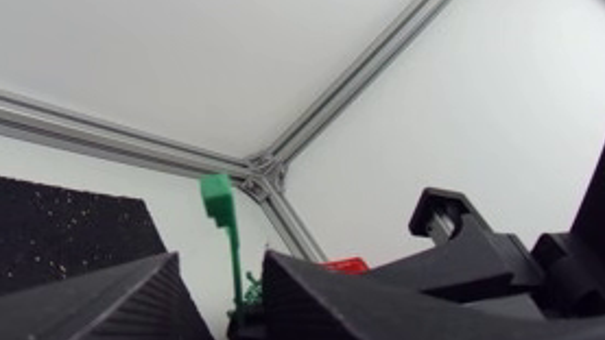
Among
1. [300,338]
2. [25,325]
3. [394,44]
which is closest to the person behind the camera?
[25,325]

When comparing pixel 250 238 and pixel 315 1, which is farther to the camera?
pixel 250 238

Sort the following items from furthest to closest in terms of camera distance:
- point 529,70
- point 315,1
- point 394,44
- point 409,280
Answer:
point 394,44
point 529,70
point 315,1
point 409,280

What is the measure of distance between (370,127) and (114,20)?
0.527 metres

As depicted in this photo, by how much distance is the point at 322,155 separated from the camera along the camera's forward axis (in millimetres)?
960

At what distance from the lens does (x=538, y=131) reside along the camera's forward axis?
0.777 m

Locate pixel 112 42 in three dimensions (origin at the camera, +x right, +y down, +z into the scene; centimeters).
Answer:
(-23.3, -15.8, 56.5)

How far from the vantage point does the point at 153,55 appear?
0.624 metres

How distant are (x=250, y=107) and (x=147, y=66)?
0.799 ft

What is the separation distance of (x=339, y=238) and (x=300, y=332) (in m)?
0.852

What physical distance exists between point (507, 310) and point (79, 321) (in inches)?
4.04

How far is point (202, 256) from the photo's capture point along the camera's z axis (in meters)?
0.679

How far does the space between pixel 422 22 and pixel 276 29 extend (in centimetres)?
31.3

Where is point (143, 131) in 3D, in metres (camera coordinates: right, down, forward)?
(-0.241, -0.057, 0.722)

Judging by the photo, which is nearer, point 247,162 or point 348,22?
point 348,22

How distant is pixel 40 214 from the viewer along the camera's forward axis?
1.506 ft

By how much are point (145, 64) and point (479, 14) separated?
0.603 metres

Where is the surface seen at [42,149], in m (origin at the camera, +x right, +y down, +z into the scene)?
(-0.321, -0.022, 0.555)

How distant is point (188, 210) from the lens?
29.11 inches

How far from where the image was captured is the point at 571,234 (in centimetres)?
14.5

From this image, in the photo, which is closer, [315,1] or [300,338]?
[300,338]

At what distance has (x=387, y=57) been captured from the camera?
0.904 metres

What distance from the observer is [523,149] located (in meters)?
0.788
